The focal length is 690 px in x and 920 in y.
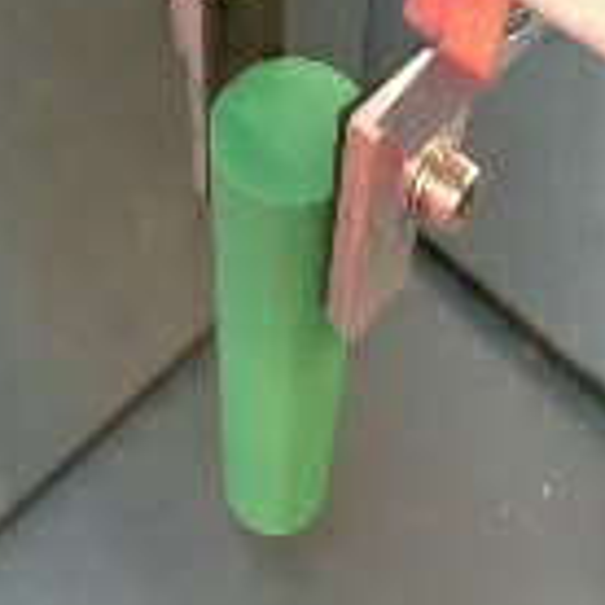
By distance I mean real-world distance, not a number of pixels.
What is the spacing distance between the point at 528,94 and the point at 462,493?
132 mm

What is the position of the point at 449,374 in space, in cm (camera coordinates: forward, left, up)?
(29.4, -6.2, -2.3)

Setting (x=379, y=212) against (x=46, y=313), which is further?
(x=46, y=313)

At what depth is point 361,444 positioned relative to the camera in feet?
0.898

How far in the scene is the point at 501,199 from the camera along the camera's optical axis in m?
0.307

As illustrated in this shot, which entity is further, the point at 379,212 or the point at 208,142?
the point at 208,142

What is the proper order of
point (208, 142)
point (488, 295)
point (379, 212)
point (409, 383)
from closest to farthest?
1. point (379, 212)
2. point (208, 142)
3. point (409, 383)
4. point (488, 295)

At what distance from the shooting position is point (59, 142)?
0.254 meters

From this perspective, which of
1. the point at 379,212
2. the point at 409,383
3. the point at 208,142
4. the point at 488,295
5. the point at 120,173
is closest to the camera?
the point at 379,212

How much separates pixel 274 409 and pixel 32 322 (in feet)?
0.407

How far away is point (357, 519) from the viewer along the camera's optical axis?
0.257m

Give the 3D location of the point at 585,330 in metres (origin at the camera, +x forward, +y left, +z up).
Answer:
(0.287, -0.114, -0.009)

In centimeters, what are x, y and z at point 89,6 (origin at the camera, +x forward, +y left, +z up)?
(26.1, 8.1, 8.4)

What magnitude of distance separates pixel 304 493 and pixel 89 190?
12.9 centimetres

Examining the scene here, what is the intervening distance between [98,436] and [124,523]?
32 mm

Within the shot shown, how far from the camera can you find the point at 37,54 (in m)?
0.250

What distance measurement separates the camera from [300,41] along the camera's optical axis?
11.97 inches

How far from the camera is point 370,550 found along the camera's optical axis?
9.88 inches

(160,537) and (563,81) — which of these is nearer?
(160,537)

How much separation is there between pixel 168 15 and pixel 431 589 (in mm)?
195

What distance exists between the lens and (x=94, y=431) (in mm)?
261

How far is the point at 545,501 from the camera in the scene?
0.265m

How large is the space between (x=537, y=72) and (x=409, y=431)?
0.127 meters
